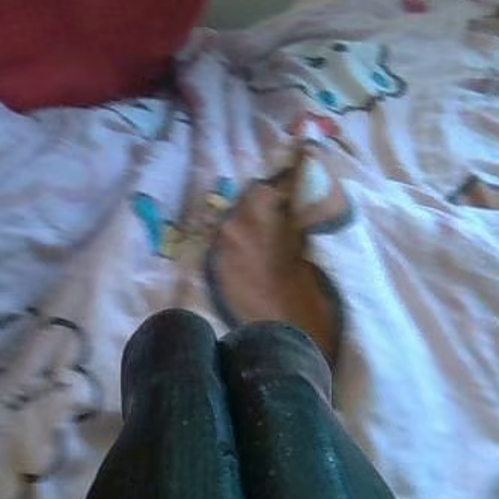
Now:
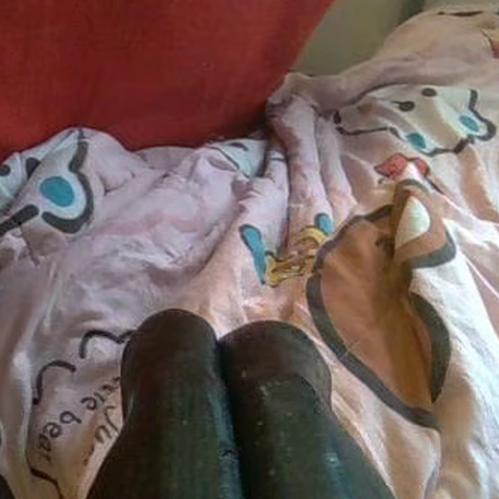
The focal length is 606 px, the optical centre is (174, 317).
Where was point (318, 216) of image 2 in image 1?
[221, 180]
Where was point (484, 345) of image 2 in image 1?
[384, 316]
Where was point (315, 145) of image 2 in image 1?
[221, 104]
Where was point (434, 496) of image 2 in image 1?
hidden
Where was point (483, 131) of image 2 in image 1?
[393, 88]
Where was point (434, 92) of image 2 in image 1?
[346, 48]
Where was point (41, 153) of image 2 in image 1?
out of view
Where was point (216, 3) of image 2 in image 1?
out of view
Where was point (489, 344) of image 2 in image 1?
[390, 313]
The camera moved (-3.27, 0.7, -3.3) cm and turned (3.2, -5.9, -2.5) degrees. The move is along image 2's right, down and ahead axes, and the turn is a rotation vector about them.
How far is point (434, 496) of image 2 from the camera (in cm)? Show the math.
Same point in image 1: hidden, so can't triangulate
Estimated depth: about 31.7 cm
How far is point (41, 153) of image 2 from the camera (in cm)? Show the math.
Same point in image 1: out of view, so can't triangulate
Estimated depth: about 46.8 cm
